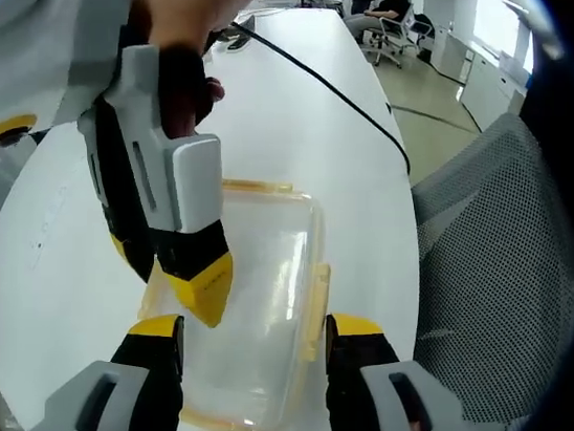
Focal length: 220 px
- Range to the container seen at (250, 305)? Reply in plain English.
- Depth: 190 mm.
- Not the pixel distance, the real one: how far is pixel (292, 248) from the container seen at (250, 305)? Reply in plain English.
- roughly 69 mm
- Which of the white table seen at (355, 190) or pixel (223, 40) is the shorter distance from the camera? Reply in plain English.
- The closer one is the white table seen at (355, 190).
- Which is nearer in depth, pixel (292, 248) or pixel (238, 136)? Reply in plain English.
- That would be pixel (292, 248).
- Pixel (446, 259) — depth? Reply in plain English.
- It's roughly 201 mm from the lens.
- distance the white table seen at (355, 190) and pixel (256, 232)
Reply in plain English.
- Estimated: 123 mm.
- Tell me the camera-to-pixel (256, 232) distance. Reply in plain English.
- Approximately 227 mm.
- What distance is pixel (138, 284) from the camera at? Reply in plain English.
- About 196 mm.
